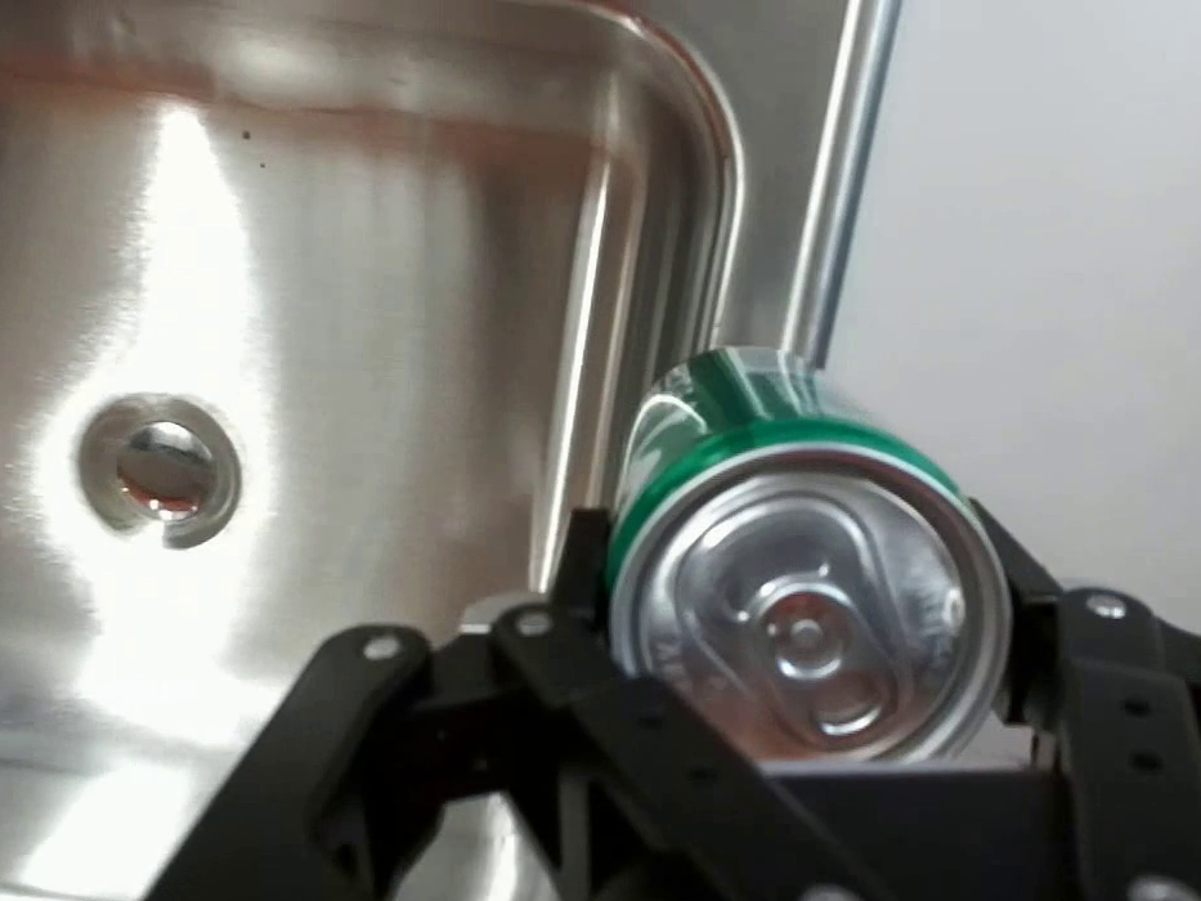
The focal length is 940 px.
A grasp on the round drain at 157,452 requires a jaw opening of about 6.7 centimetres.
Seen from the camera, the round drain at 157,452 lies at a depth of 39.4 centimetres.
